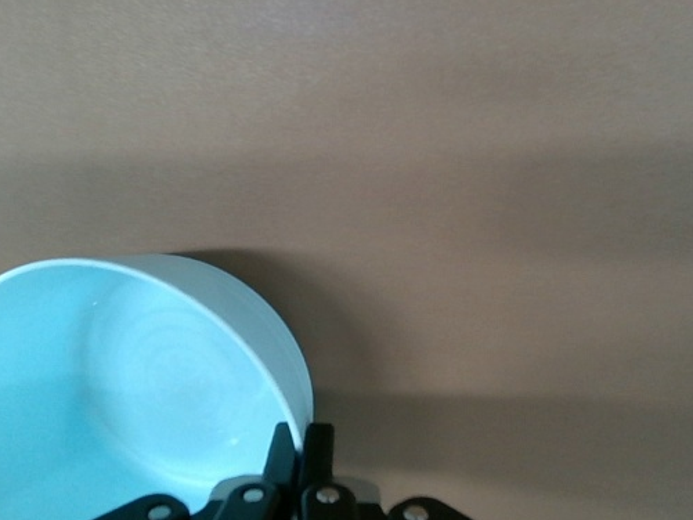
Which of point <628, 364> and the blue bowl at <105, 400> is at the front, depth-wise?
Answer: Pretty sure it's point <628, 364>.
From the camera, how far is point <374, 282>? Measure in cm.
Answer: About 16.7 centimeters from the camera.
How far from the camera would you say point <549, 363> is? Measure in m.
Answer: Around 0.163 meters.
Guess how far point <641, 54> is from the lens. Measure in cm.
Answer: It's about 13.5 centimeters away.
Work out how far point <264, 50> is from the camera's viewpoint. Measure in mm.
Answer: 155 millimeters from the camera.
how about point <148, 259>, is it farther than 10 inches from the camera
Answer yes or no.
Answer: no
